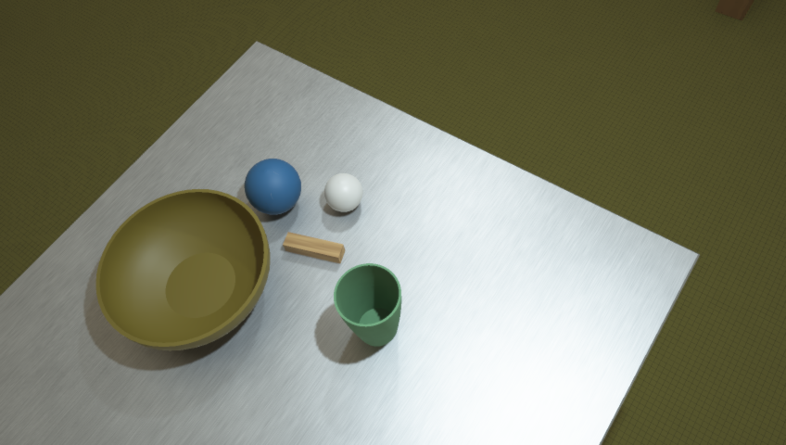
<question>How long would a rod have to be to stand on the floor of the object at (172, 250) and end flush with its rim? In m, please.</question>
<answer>0.054</answer>
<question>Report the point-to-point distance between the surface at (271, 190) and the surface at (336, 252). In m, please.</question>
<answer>0.096</answer>
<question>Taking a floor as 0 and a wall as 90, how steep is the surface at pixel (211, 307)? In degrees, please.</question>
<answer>1</answer>
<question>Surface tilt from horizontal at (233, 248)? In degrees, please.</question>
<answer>27</answer>
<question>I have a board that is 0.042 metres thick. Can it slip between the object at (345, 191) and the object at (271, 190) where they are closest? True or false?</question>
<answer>false</answer>
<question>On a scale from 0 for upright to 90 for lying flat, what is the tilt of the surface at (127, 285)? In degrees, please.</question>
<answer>46</answer>
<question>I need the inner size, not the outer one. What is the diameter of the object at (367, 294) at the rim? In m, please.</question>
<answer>0.058</answer>
